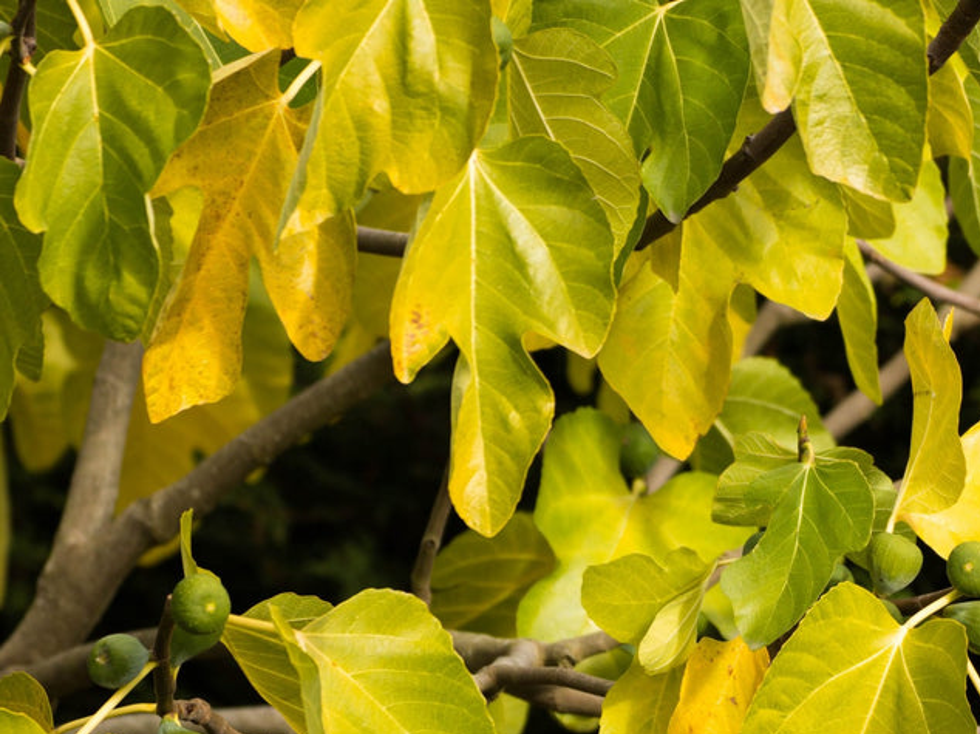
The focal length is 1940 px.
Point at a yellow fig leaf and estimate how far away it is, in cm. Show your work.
Position in the image: (237, 235)
Edge pixels: (218, 399), (271, 53)
Size in the image = √((271 − 218)² + (399 − 53)²) = 350 px
Physical size ≈ 13.3 cm
Depth = focal length × physical size / size in the image = 1940 × 13.3 / 350 = 73.7 cm
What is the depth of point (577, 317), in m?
0.686
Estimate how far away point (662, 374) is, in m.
0.838
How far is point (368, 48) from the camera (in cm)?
64.1
